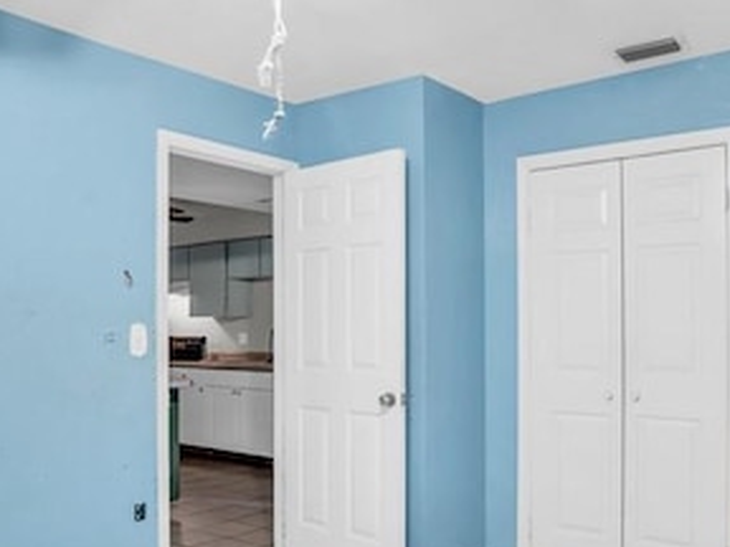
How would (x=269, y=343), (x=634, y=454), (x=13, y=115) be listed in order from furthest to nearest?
(x=269, y=343), (x=634, y=454), (x=13, y=115)

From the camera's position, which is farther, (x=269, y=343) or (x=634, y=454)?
(x=269, y=343)

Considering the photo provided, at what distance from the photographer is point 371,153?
3.87m

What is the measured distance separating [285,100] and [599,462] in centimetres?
245

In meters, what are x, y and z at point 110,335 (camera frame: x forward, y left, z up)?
(3.16, 1.10, -0.28)

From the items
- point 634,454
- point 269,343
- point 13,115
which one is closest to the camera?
point 13,115

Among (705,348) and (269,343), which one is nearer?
(705,348)

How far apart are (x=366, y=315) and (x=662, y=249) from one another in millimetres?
1408

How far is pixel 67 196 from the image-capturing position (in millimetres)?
3065

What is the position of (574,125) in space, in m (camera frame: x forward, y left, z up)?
(3.87, -1.03, 0.71)

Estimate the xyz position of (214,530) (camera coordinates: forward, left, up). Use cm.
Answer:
(459, 96, -165)

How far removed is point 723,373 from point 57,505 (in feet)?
9.54

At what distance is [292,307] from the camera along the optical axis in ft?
13.0

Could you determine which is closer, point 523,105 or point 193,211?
point 523,105

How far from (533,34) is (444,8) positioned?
48 cm

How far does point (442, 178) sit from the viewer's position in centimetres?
382

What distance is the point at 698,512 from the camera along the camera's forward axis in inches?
132

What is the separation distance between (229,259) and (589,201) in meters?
4.60

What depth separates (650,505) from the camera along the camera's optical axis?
3.50 meters

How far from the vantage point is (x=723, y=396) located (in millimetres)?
3343

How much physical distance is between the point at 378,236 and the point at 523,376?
107 centimetres

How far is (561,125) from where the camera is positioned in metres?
3.91

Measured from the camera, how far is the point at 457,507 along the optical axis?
3.74 m
